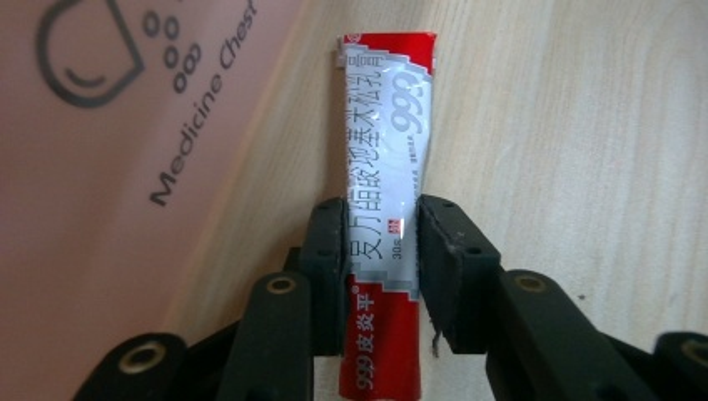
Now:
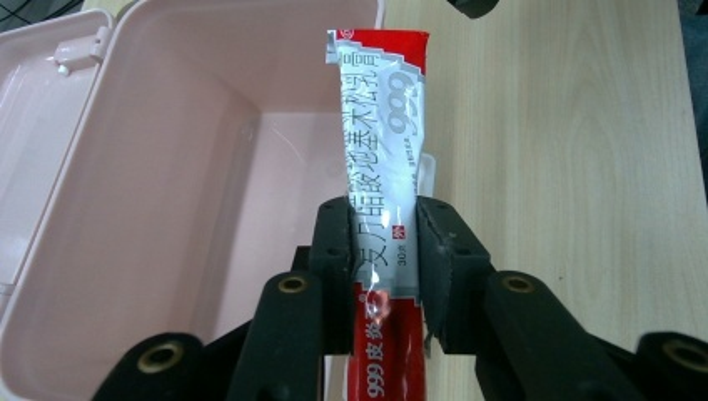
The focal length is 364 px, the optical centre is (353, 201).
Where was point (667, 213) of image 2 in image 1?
out of view
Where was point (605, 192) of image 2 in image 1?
[696, 137]
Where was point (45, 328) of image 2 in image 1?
out of view
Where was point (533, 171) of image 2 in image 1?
[568, 70]
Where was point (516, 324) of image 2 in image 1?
on the gripper
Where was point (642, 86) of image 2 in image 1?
out of view
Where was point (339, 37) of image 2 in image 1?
moved
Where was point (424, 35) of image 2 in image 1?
moved
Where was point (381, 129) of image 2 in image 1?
moved
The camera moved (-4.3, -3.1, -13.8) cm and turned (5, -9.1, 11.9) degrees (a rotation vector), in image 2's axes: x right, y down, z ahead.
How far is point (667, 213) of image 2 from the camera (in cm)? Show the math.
In image 1: out of view, so can't triangulate
Depth ~ 23.0 cm
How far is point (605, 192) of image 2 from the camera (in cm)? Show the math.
In image 1: (696, 137)
Lens distortion: small
With the camera's turn undone = (696, 137) rotated by (-5, 9.1, -11.9) degrees = (792, 74)
Disparity in x = 792 - 605 = 187 px
Pixels from centre = 792 - 353 = 439 px
Depth = (focal length * move right - pixels from centre * move ahead) / disparity = (364 * (-4.3) - 439 * (-13.8)) / 187 = (-1565.2 - (-6058.2)) / 187 = 4493 / 187 = 24.0 cm
